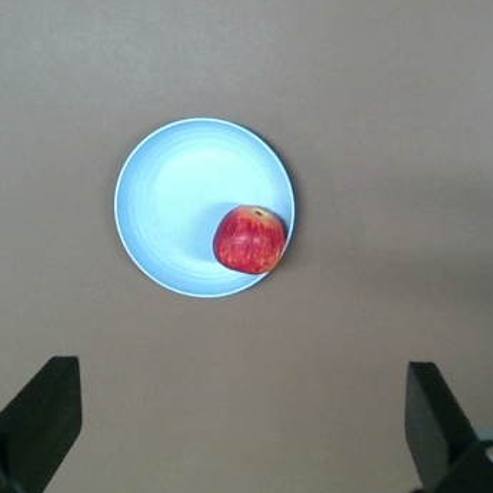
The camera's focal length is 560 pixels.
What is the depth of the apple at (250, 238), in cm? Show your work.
Physical size ≈ 7.0 cm
Edges: (218, 228), (281, 249)
Apparent size = √((281 − 218)² + (249 − 228)²) = 66 px
Depth = focal length × physical size / apparent size = 560 × 7.0 / 66 = 59.4 cm
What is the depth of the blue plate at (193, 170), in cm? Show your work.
Physical size ≈ 19.7 cm
Edges: (115, 207), (293, 207)
Apparent size = 293 − 115 = 178 px
Depth = focal length × physical size / apparent size = 560 × 19.7 / 178 = 62.0 cm
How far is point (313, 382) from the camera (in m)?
0.651
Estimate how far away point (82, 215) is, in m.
0.641
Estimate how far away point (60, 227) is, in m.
0.645
